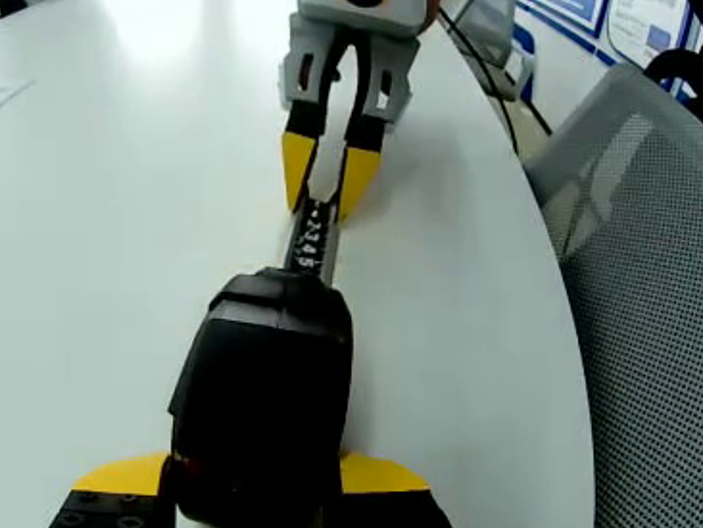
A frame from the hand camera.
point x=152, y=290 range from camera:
202 mm
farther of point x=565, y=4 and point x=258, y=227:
point x=565, y=4
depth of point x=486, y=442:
185 mm
